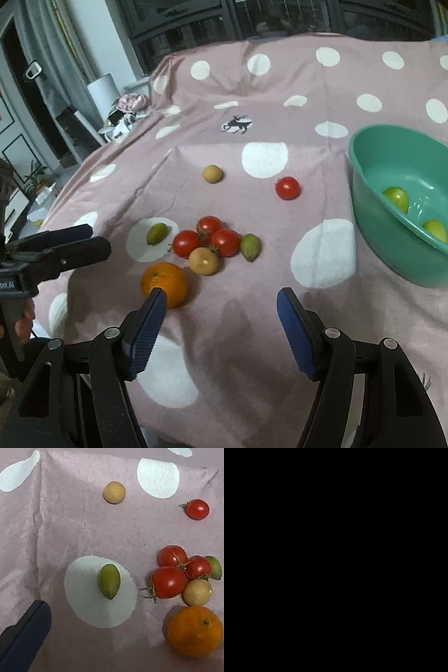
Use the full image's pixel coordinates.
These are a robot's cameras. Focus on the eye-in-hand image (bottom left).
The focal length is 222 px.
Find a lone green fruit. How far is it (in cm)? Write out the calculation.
Location: (109, 581)
Edges: (96, 581), (120, 581)
Apparent size = 120 - 96 = 24 px
Actual size: about 2.0 cm
Distance from the camera = focal length * actual size / apparent size = 222 * 2.0 / 24 = 18.5 cm
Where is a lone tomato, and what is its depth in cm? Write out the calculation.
Location: (197, 509)
Edges: (189, 501), (205, 517)
Apparent size = sqrt((205 - 189)^2 + (517 - 501)^2) = 23 px
Actual size: about 3.1 cm
Distance from the camera = focal length * actual size / apparent size = 222 * 3.1 / 23 = 29.9 cm
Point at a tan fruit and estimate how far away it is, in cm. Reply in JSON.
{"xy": [114, 492], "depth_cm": 25.1}
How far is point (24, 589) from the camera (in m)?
0.130
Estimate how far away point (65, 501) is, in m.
0.218
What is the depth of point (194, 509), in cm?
28.4
